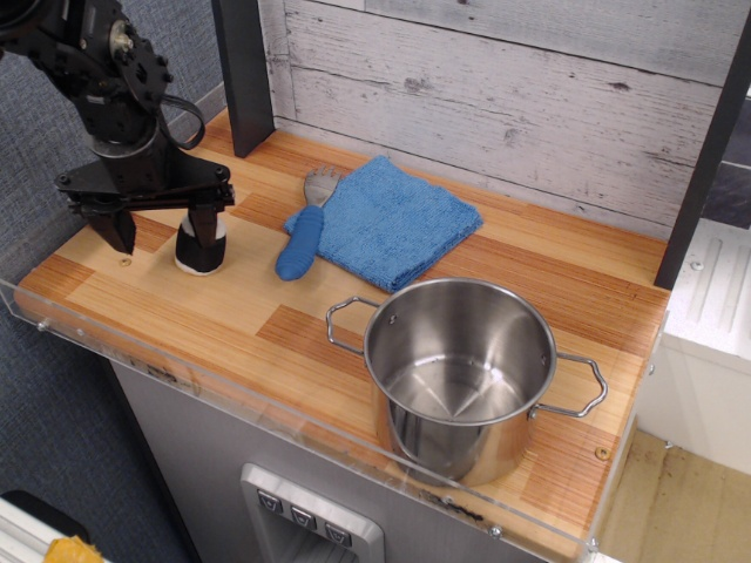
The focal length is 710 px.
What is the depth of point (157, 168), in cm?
41.3
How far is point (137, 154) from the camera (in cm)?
38.7
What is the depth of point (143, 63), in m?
0.357
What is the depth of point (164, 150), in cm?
43.3
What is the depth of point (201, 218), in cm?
44.8
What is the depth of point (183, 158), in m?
0.440
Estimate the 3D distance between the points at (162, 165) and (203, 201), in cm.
3.3
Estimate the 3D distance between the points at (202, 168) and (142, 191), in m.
0.038
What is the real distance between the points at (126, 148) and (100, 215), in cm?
7.1
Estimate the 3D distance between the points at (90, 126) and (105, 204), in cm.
7.6
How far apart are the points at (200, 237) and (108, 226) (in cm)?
5.7
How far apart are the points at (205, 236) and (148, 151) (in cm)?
8.4
